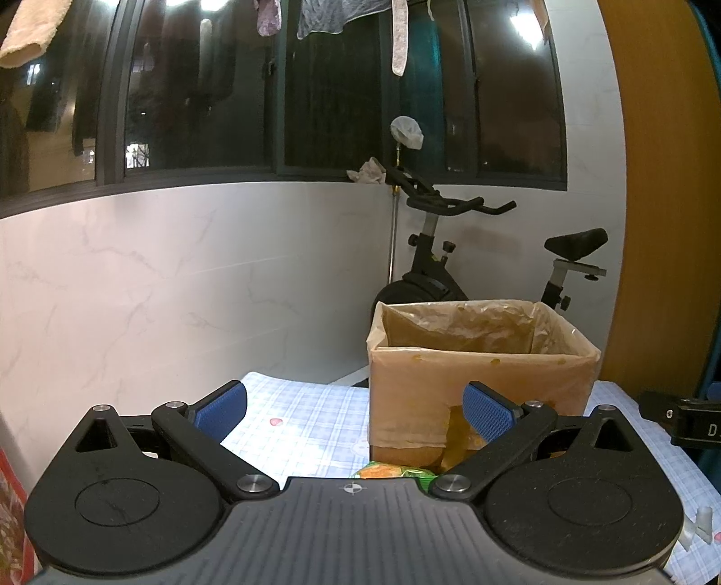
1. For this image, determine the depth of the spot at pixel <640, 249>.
The z-distance from the camera to the spot at pixel <640, 249> is 0.544 m.
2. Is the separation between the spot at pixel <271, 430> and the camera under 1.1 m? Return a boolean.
True
